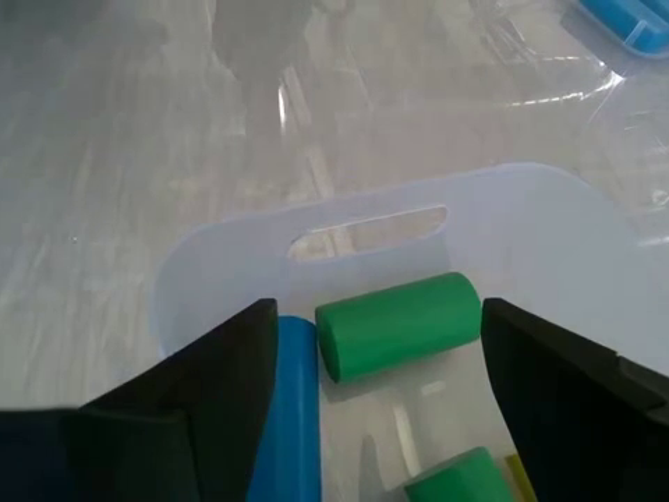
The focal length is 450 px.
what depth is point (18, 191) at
21.5 centimeters

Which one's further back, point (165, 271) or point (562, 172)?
point (562, 172)

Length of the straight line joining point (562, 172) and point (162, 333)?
23.8 centimeters

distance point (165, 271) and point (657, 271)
25.2 centimeters

